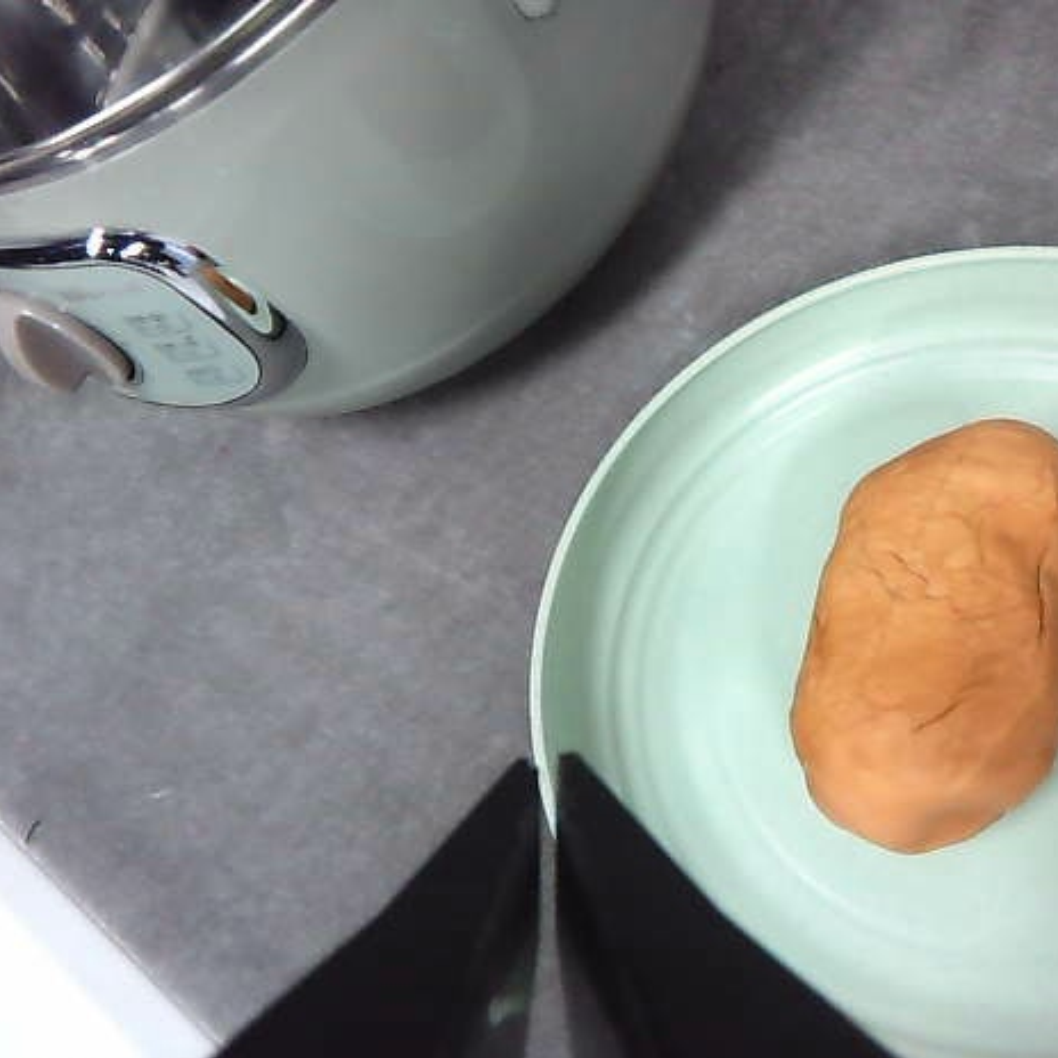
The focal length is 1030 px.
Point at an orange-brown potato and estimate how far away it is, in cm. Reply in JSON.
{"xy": [967, 564], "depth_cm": 19.5}
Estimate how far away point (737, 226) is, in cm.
31.0
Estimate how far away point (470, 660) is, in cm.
29.7
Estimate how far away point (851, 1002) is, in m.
0.226
